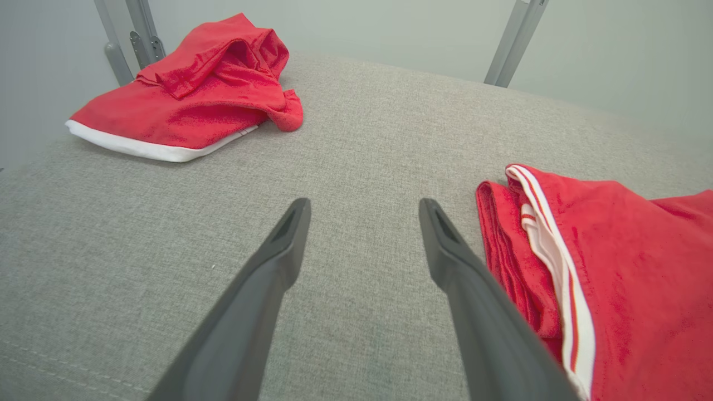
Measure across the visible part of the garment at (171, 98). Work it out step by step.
Actual size ≈ 19.8 cm
Edges: (69, 128), (284, 67)
Apparent size = √((284 − 69)² + (128 − 67)²) = 223 px
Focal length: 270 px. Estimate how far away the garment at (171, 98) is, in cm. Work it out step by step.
Distance = focal length × actual size ÷ apparent size = 270 × 19.8 ÷ 223 = 24.0 cm
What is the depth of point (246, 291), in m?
0.07
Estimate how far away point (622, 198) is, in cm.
18.9
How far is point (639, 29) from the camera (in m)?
0.58
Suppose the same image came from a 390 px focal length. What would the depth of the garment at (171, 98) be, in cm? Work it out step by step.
Distance = focal length × actual size ÷ apparent size = 390 × 19.8 ÷ 223 = 34.6 cm
